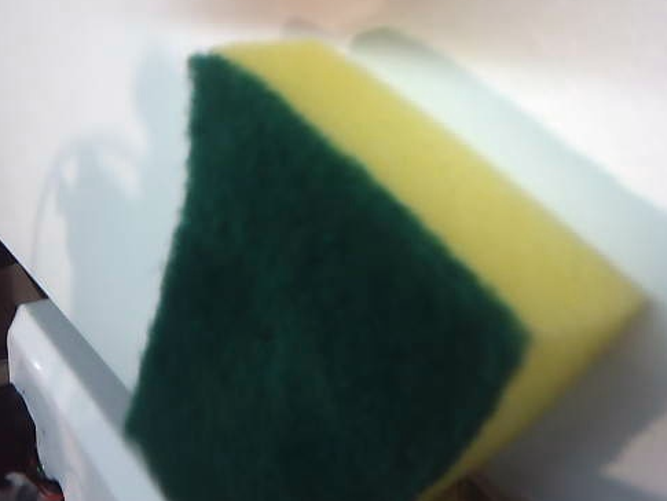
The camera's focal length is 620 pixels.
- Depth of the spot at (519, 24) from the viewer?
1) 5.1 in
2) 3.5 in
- 2
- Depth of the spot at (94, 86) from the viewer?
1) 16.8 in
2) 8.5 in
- 2
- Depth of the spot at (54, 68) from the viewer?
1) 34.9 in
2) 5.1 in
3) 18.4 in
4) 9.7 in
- 4
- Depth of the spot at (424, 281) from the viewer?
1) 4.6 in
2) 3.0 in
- 2
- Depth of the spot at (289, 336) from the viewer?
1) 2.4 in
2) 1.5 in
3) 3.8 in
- 3
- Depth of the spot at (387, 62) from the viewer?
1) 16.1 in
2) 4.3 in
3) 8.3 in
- 2
